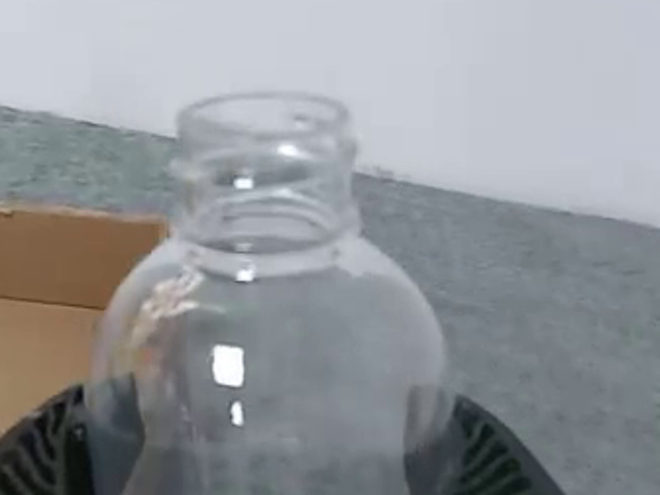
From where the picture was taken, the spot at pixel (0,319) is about 37 cm away.
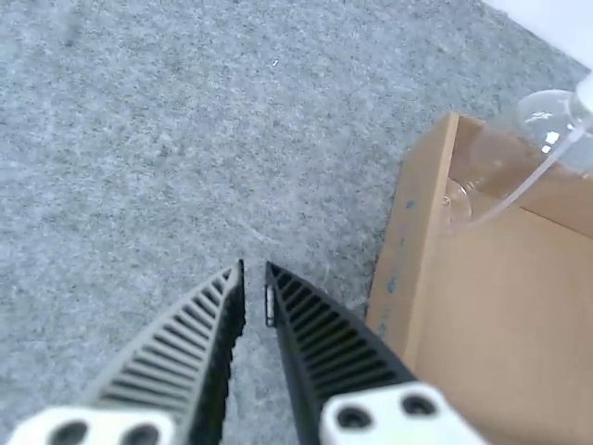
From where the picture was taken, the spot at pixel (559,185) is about 24 cm away.
